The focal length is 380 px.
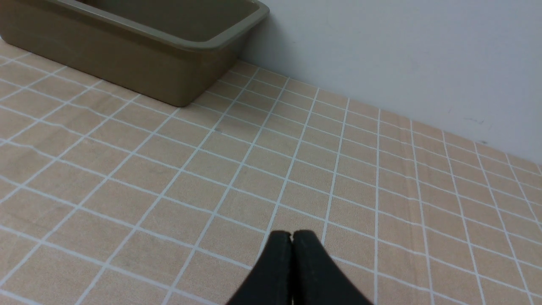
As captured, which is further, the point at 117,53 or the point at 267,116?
the point at 267,116

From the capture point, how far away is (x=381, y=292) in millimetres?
305

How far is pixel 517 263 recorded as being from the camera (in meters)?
0.38

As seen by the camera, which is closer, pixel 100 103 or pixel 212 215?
pixel 212 215

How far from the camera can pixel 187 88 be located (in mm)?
417

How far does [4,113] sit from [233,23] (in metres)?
0.31

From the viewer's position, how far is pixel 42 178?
0.31 meters

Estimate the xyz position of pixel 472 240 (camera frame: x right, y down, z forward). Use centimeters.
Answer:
(20.1, 8.4, 38.5)

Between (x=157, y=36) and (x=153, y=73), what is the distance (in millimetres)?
52

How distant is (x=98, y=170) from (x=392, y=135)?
0.36 m

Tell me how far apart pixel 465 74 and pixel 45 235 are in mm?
515

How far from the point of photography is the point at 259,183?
36.9cm

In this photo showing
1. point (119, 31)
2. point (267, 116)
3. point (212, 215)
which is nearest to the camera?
point (212, 215)

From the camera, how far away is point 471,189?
46.1cm

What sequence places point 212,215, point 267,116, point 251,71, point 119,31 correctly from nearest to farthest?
point 212,215
point 119,31
point 267,116
point 251,71

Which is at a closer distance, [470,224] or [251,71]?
[470,224]

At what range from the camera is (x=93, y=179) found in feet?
1.05

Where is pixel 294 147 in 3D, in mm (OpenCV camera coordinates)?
(26, -10, 433)

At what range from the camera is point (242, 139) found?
417 millimetres

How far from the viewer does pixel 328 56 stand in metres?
0.56

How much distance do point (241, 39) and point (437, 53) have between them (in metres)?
0.26

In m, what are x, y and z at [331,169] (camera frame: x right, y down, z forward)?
(0.065, 0.014, 0.418)

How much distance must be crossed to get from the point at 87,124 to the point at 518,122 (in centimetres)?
54.7
